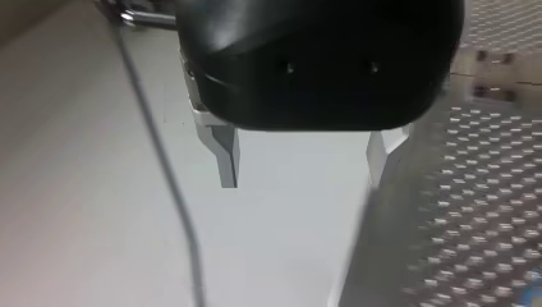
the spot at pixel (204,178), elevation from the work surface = 0.0 centimeters
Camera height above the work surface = 28.1 centimeters
